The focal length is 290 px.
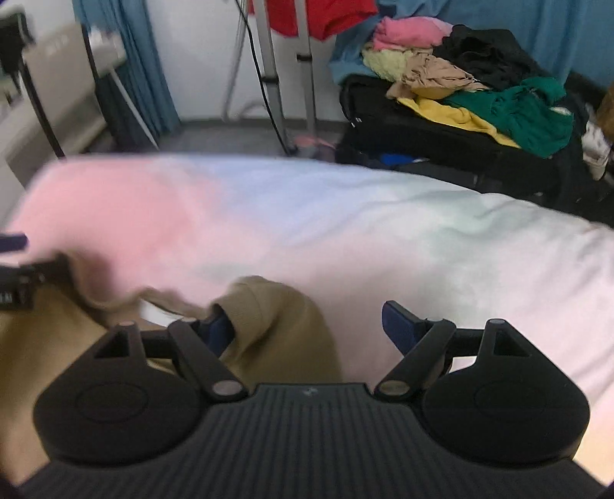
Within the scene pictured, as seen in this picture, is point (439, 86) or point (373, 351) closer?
point (373, 351)

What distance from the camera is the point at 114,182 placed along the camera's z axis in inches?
11.61

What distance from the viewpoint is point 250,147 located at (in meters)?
1.38

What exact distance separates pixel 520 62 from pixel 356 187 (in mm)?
954

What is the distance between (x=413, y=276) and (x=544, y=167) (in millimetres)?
703

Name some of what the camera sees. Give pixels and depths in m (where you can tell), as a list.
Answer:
- tan garment (276, 319)
- dark suitcase (422, 134): 0.669 m

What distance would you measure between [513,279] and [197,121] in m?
1.74

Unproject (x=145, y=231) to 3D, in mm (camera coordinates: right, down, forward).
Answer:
(-167, -8, 251)

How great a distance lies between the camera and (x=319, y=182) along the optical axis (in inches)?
10.89

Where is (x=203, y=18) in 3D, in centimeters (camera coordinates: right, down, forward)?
(-53.2, -107.6, 100.0)

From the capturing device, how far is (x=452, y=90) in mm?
649

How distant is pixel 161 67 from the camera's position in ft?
4.05

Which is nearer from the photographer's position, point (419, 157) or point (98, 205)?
point (98, 205)

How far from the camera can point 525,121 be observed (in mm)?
573

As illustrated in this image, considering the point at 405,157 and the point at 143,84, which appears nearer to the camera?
the point at 405,157

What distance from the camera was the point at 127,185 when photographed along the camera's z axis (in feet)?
0.95

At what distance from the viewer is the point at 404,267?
8.58 inches

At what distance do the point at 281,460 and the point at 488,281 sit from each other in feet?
0.73
